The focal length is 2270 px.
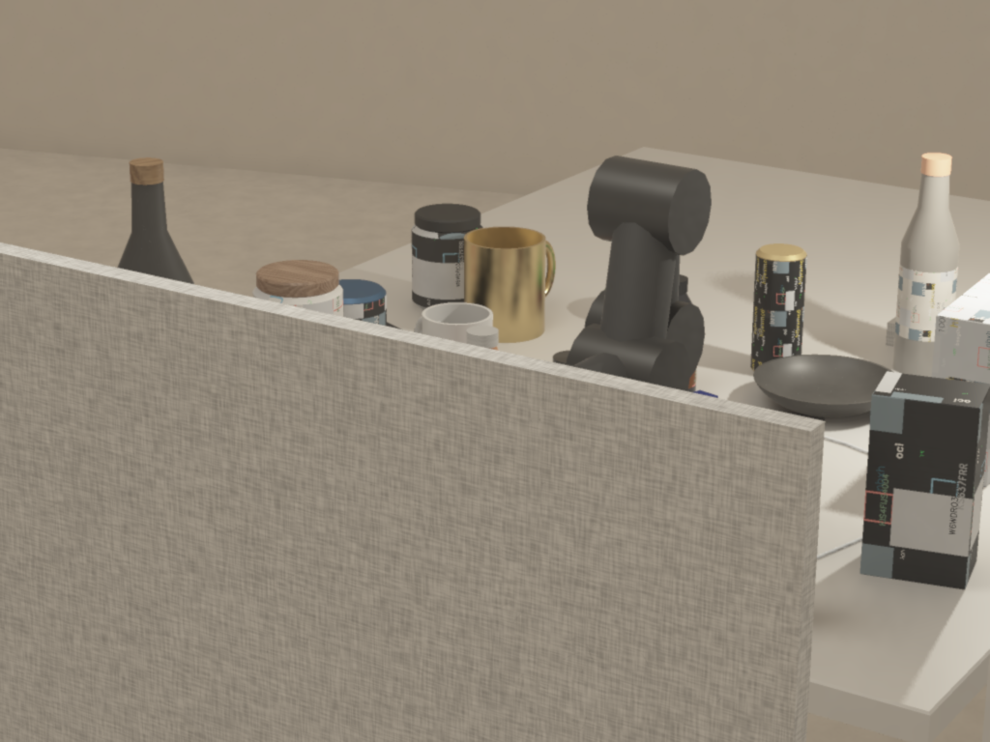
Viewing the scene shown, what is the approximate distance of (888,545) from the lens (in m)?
1.898

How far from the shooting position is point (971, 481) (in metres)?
1.855

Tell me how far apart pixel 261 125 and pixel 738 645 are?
4.508m

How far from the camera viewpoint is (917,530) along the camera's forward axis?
6.186 ft

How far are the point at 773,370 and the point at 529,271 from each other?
29.8 cm

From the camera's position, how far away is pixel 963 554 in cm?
187.8

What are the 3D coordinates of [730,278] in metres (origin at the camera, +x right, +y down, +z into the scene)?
(0.281, -0.110, 2.703)

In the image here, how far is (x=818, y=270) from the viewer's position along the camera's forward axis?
2738mm

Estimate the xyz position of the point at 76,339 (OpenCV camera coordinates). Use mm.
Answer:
(-311, -23, 1684)

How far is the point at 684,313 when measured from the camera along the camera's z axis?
190.4cm

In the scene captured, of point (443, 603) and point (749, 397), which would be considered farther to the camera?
point (749, 397)

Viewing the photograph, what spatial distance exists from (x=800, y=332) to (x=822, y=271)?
0.384 metres

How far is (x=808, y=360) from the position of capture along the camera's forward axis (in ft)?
7.725

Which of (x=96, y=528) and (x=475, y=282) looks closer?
(x=96, y=528)

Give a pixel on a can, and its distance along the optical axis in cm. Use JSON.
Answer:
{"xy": [777, 302], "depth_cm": 234.2}

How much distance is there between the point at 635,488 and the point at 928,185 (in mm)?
988

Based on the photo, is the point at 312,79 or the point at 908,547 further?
the point at 312,79

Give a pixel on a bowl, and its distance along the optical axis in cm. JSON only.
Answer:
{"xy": [821, 384], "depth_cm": 234.0}

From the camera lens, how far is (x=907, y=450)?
186.6 centimetres
